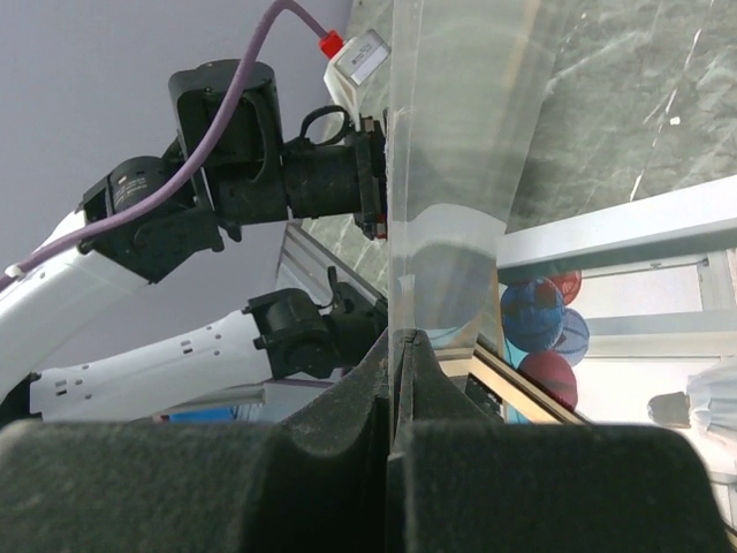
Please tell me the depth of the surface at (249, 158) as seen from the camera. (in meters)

0.371m

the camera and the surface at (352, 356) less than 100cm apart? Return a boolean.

True

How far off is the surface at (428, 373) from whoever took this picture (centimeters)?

10.2cm

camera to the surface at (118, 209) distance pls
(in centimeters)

36.7cm

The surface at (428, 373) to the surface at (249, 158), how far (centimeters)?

30.4cm

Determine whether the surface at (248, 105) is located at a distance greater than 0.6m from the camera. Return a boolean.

False

